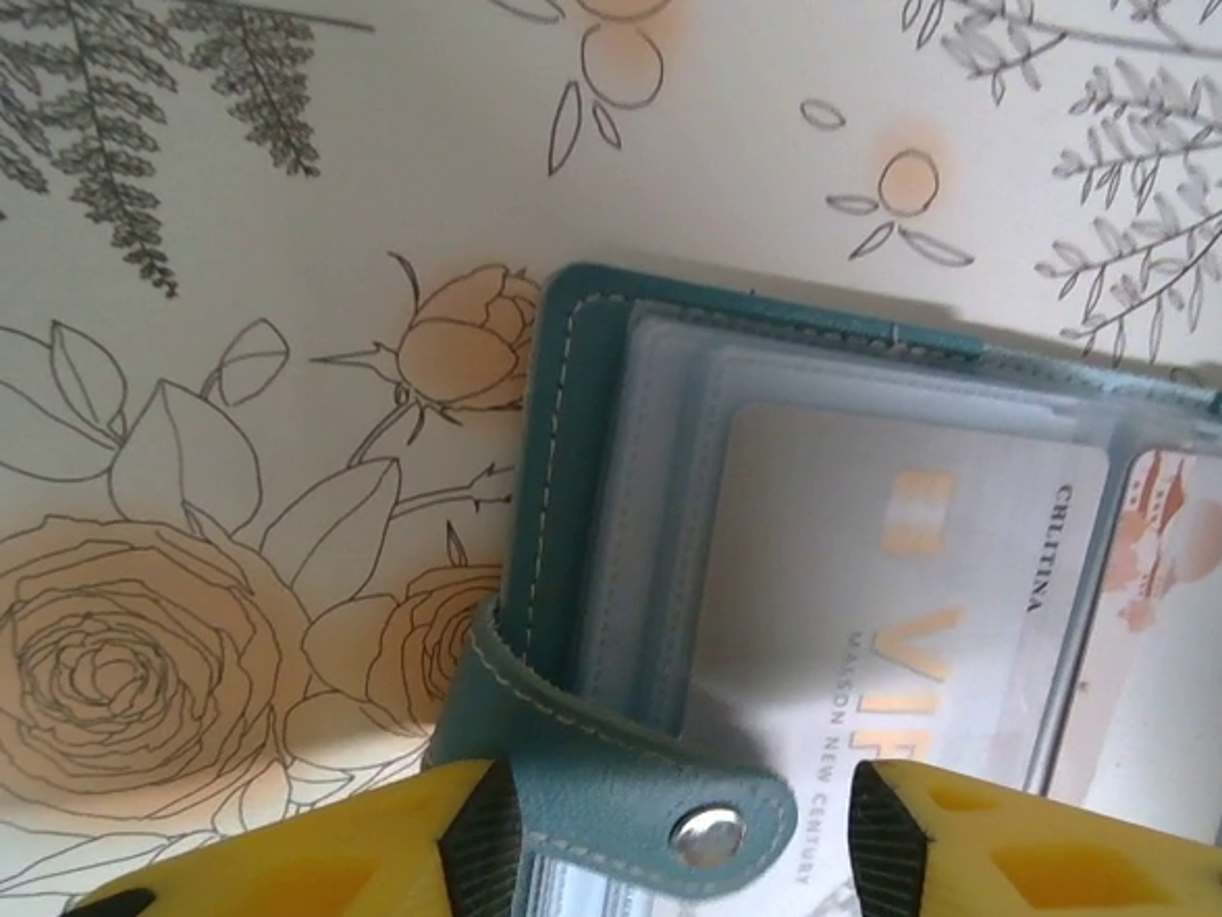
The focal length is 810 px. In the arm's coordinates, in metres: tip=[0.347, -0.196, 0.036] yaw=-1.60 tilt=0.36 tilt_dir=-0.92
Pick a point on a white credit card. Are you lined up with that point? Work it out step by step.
White credit card: at (894, 604)
Where the gripper would land: (687, 796)
Error right in the picture ≈ 0.032 m
Error up in the picture ≈ 0.017 m
Picture right, in the arm's axes = (cos(yaw), sin(yaw)) = (cos(-1.60), sin(-1.60)) = (-0.029, -1.000)
Picture up, in the arm's axes = (-sin(yaw), cos(yaw)) = (1.000, -0.029)
Move = error right × picture right + error up × picture up = 0.032 × (-0.029, -1.000) + 0.017 × (1.000, -0.029) = (0.016, -0.032) m
Target = tip + move = (0.347, -0.196) + (0.016, -0.032) = (0.363, -0.228) m
Length of the move = √(0.016² + (-0.032)²) = 0.036 m
Lined up (within 0.02 m)? 0.036 ≥ 0.02, so no
